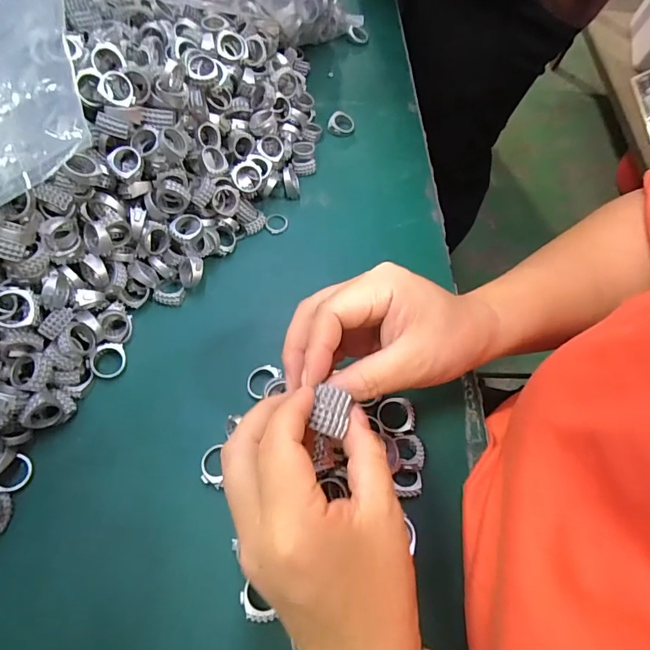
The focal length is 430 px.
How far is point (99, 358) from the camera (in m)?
0.302
